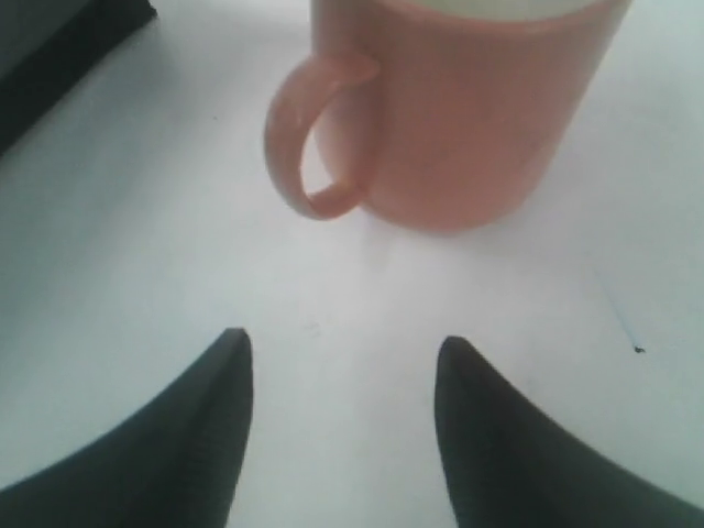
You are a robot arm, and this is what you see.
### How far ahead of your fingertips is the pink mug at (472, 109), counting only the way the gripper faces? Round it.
roughly 4 cm

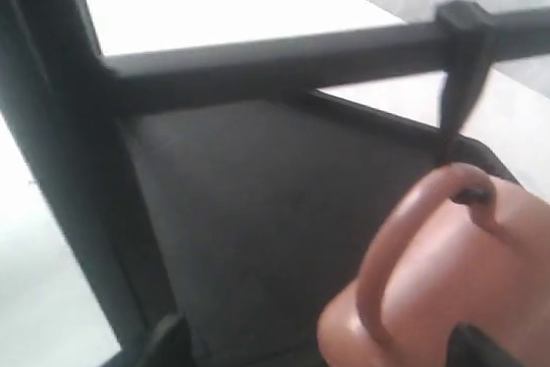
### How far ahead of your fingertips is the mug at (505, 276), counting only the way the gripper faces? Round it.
roughly 5 cm

